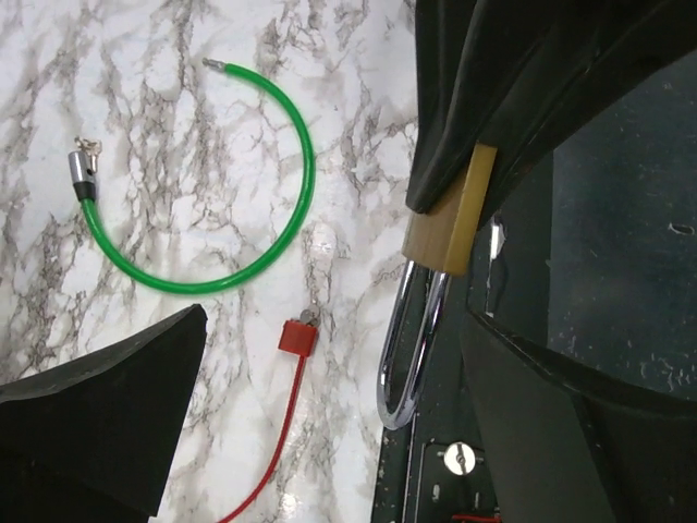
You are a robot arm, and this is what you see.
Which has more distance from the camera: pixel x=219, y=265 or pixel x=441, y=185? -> Pixel x=219, y=265.
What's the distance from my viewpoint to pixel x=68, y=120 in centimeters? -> About 52.5cm.
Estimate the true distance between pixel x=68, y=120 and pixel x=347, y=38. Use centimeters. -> About 36.3cm.
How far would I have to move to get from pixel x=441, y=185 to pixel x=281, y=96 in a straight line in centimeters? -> About 41.3cm.
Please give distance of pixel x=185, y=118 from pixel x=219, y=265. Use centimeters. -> About 19.2cm.
